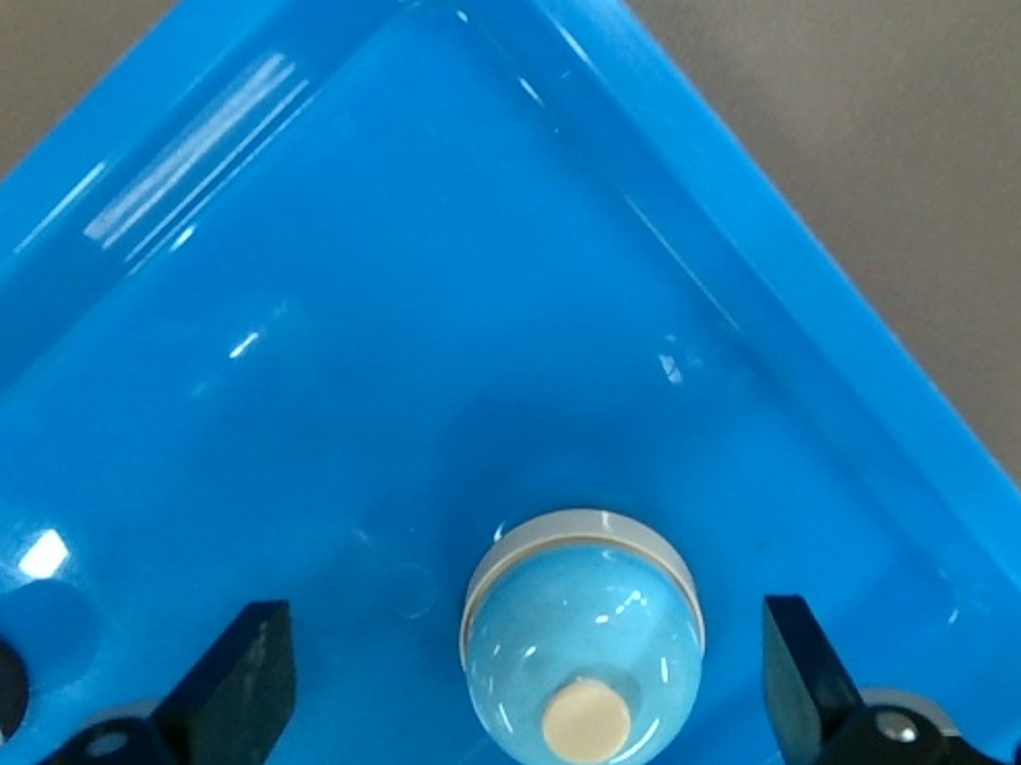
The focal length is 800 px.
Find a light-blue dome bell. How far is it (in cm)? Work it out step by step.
Position in the image: (579, 641)
Edges: (459, 645), (705, 645)
Size in pixels = 705 - 459 = 246 px
Physical size ≈ 6.1 cm
Distance = focal length · physical size / size in pixels = 800 · 6.1 / 246 = 19.8 cm
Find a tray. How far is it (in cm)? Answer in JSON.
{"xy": [534, 92], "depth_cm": 19.0}
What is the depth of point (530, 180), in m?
0.195
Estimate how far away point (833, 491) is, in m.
0.211
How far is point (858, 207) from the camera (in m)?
0.200
